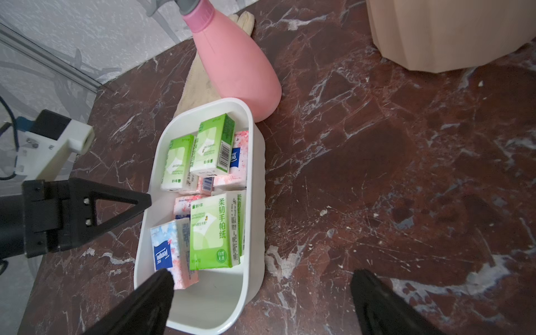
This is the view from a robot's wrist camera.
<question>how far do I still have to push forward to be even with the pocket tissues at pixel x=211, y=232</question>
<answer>0.092 m</answer>
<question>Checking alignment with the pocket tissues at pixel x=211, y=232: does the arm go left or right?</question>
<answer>left</answer>
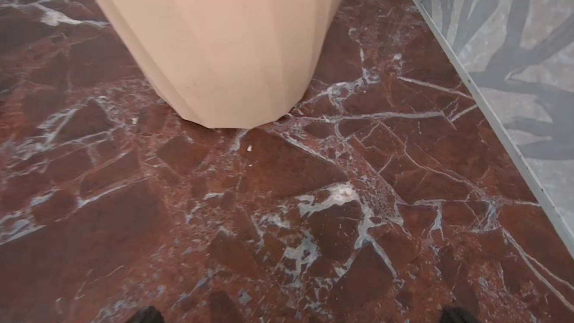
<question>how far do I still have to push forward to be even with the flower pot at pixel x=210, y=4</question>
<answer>0.098 m</answer>
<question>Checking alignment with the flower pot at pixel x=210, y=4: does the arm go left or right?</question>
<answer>left</answer>
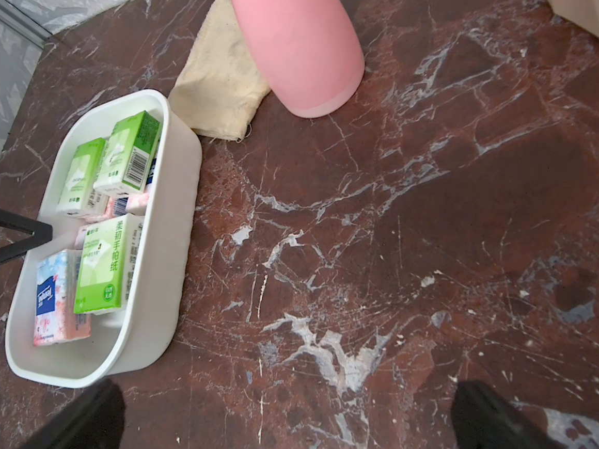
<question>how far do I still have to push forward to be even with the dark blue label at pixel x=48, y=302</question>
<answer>0.174 m</answer>
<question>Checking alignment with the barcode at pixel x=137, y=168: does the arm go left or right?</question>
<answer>left</answer>
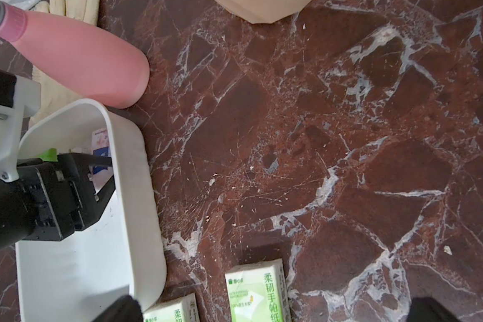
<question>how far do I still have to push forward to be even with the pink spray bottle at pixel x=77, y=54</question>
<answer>0.250 m</answer>
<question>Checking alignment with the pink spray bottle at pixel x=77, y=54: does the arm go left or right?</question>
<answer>left</answer>
